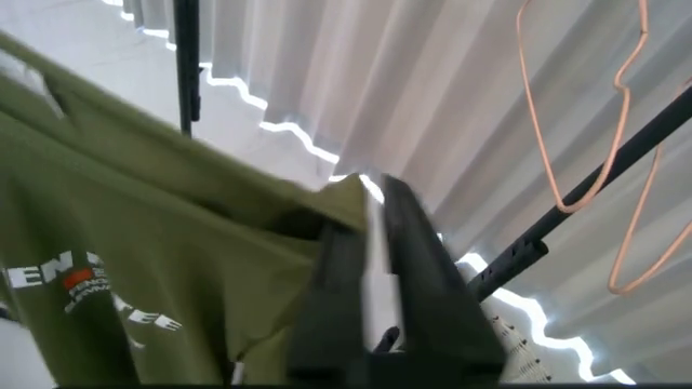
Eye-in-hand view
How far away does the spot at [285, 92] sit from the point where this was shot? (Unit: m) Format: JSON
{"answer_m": 1.52}
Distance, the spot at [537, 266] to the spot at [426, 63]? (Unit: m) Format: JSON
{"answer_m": 0.81}
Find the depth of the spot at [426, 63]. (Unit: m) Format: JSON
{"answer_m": 1.14}
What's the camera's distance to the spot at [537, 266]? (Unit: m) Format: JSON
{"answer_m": 1.23}
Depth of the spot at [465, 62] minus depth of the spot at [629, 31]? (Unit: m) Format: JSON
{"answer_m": 0.24}
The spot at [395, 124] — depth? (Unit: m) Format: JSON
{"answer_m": 1.33}
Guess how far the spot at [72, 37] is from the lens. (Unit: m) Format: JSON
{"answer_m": 1.57}
